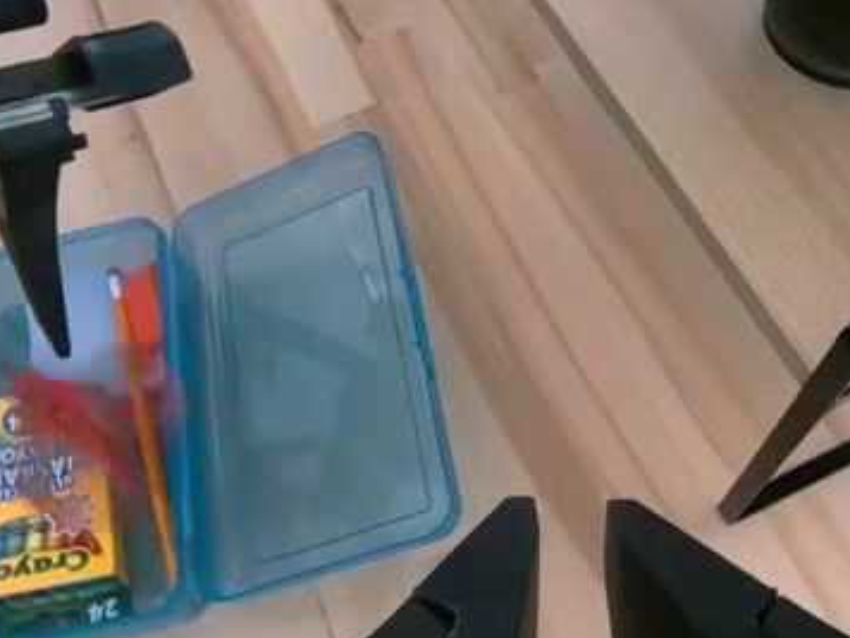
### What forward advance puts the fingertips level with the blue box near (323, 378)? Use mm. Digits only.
288

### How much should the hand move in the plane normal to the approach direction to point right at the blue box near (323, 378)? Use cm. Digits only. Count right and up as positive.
(-10.7, -7.8)

